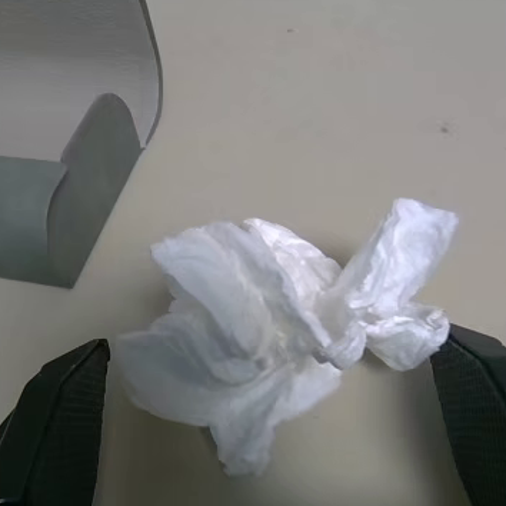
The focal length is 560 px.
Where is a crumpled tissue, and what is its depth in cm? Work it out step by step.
Location: (282, 332)
Endpoints: (119, 362), (448, 320)
Apparent size = sqrt((448 - 119)**2 + (362 - 320)**2) = 332 px
Real size ~ 6.8 cm
Depth = focal length * real size / apparent size = 560 * 6.8 / 332 = 11.5 cm
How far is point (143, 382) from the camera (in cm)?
11.7
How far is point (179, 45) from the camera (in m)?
0.220
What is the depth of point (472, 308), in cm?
14.6
